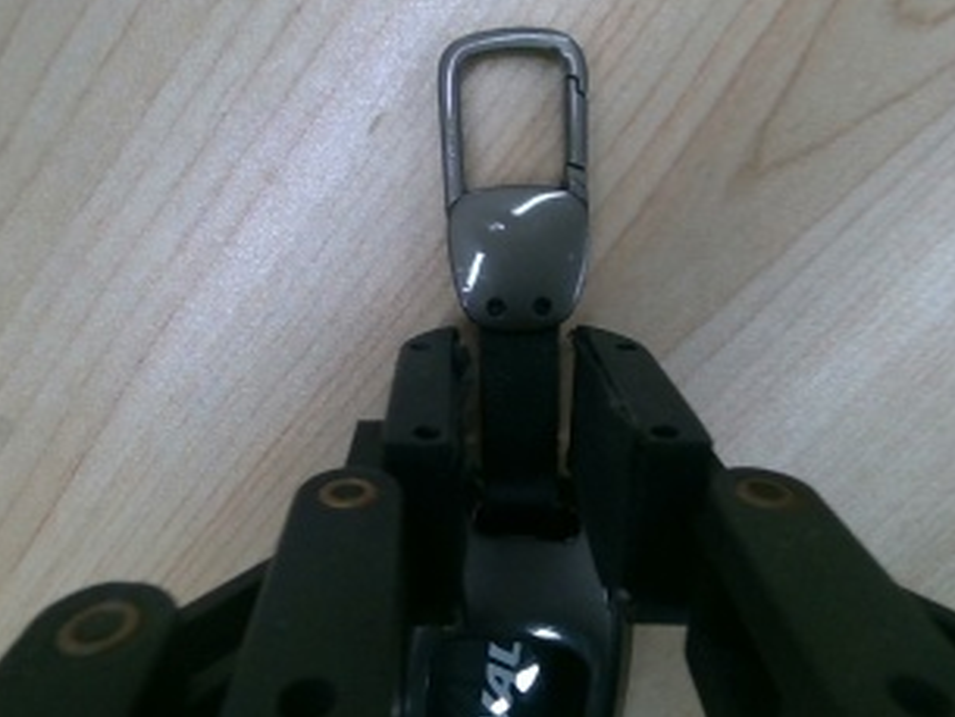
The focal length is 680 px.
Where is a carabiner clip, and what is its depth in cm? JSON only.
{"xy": [518, 226], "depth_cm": 8.4}
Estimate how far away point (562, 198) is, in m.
0.085
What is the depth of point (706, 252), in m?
0.106
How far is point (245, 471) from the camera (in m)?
0.120
